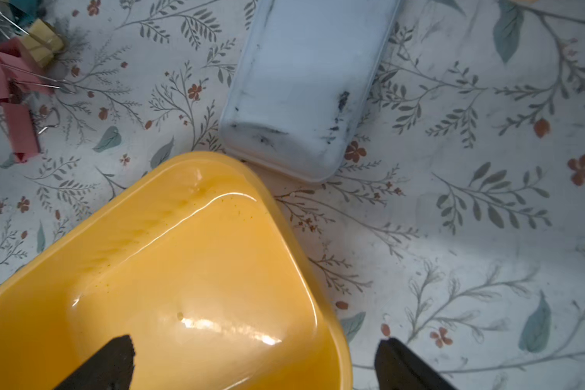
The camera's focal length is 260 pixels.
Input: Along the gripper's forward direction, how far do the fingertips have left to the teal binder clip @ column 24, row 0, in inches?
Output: 10.0
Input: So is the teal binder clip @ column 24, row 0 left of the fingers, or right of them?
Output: left
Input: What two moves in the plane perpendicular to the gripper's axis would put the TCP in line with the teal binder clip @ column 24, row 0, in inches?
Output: left by 9.3; up by 5.6
